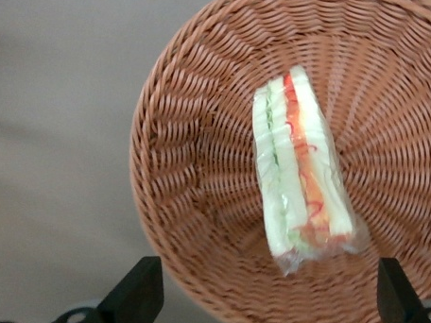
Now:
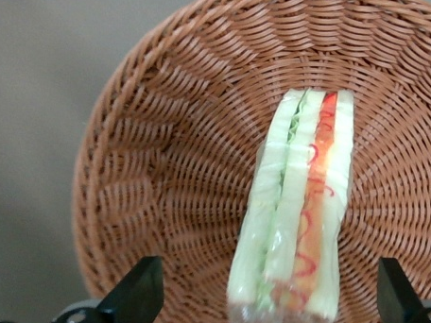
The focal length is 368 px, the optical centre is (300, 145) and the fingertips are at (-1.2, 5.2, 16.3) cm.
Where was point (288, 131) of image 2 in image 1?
[267, 122]
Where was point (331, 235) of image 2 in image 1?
[322, 177]
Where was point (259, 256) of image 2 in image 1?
[280, 217]
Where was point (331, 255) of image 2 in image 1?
[328, 190]
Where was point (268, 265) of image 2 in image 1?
[287, 220]
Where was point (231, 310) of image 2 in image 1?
[278, 261]
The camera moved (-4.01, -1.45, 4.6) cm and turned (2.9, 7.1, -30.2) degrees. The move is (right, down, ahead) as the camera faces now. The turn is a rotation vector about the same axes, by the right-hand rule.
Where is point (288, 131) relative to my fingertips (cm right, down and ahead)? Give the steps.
In image 1: (267, 122)
Lens distortion: small
Without the rotation = (267, 122) rotated by (-2.9, -7.1, 30.2) degrees = (234, 114)
Shift in x = 234 - 288 = -54 px
Pixels from centre = 234 - 300 = -66 px
Depth = (focal length * move right - pixels from centre * move ahead) / shift = (368 * (-4.01) - (-66) * 4.6) / (-54) = (-1475.68 - (-303.6)) / (-54) = -1172.08 / (-54) = 21.7 cm
Right of the camera = (x - centre x) * depth / focal length = (288 - 300) * 21.7 / 368 = -0.7 cm
Down from the camera = (y - centre y) * depth / focal length = (131 - 145) * 21.7 / 368 = -0.8 cm
Offset = (right, down, depth) - fingertips = (-0.7, -0.8, 21.7) - (-1.2, 5.2, 16.3) = (0.5, -6.0, 5.4) cm
Between the fingers? no
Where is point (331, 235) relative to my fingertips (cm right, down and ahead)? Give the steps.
In image 1: (322, 177)
Lens distortion: small
Without the rotation = (322, 177) rotated by (-2.9, -7.1, 30.2) degrees = (254, 190)
Shift in x = 254 - 331 = -77 px
Pixels from centre = 254 - 300 = -46 px
Depth = (focal length * move right - pixels from centre * move ahead) / shift = (368 * (-4.01) - (-46) * 4.6) / (-77) = (-1475.68 - (-211.6)) / (-77) = -1264.08 / (-77) = 16.4 cm
Right of the camera = (x - centre x) * depth / focal length = (331 - 300) * 16.4 / 368 = 1.4 cm
Down from the camera = (y - centre y) * depth / focal length = (235 - 145) * 16.4 / 368 = 4.0 cm
Offset = (right, down, depth) - fingertips = (1.4, 4.0, 16.4) - (-1.2, 5.2, 16.3) = (2.6, -1.2, 0.1) cm
Between the fingers? maybe
